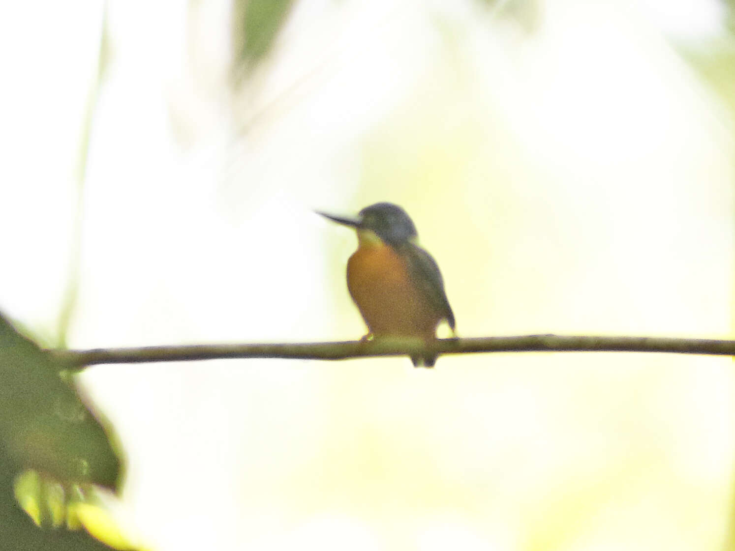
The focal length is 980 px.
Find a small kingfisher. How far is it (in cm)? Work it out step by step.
Pixel: (395, 277)
Edges: (365, 207), (431, 366)
Span in pixels = √((431 − 365)² + (366 − 207)²) = 172 px
Real span ≈ 8.3 cm
Depth = focal length × real span ÷ span in pixels = 980 × 8.3 ÷ 172 = 47.3 cm
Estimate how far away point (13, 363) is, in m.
0.26
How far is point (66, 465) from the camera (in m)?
0.25
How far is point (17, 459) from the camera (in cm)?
25.0
